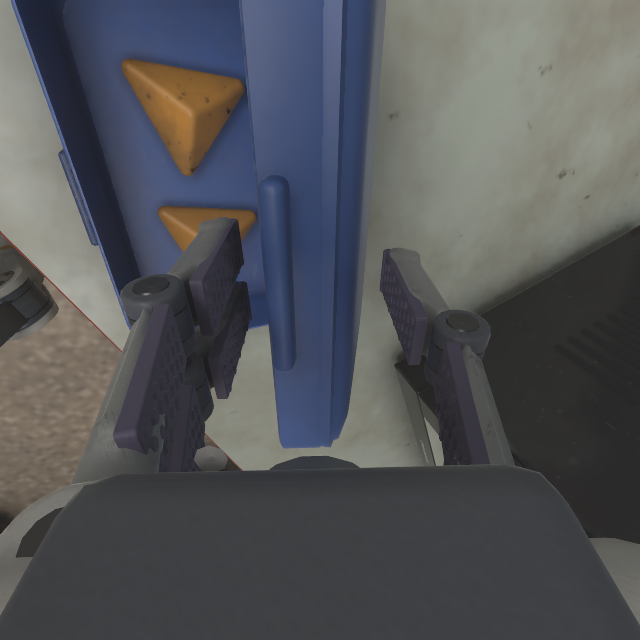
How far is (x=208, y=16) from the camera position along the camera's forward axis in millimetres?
204

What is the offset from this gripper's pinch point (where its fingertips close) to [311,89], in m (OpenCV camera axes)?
(0.000, -0.048, -0.041)

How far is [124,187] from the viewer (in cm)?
23.3

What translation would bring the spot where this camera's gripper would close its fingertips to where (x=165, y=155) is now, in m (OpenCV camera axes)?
(-0.096, -0.094, 0.100)

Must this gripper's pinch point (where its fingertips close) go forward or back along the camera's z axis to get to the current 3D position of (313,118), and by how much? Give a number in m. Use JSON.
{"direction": "back", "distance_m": 0.038}

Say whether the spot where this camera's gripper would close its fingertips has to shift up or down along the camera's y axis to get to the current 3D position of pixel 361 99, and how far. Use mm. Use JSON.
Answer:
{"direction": "up", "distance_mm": 49}

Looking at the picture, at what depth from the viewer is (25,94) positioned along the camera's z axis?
197 millimetres

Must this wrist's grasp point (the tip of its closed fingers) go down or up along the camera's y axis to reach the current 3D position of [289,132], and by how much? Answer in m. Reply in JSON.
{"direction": "up", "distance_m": 0.040}

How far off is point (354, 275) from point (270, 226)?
0.04 meters

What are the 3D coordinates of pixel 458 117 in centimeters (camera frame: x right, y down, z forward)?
(11.2, -16.4, 29.6)

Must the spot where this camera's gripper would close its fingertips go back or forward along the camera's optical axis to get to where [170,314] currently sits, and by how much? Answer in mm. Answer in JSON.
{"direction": "back", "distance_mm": 48}

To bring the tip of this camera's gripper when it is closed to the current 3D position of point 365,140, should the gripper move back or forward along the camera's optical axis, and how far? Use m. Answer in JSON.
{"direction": "back", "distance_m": 0.025}

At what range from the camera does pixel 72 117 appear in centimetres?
19.1

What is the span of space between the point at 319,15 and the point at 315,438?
0.493ft

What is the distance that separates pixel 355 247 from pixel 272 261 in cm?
3.0

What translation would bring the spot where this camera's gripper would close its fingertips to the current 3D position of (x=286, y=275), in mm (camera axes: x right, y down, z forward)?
(-8, -4, -18)

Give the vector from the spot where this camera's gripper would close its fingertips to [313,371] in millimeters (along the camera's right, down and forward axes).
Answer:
(0, 30, 12)

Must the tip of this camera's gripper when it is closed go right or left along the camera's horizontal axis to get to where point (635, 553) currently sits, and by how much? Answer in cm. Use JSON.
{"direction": "right", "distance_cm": 3.6}

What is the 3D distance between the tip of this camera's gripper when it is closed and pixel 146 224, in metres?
0.17

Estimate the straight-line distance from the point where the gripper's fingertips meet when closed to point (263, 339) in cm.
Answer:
21.9
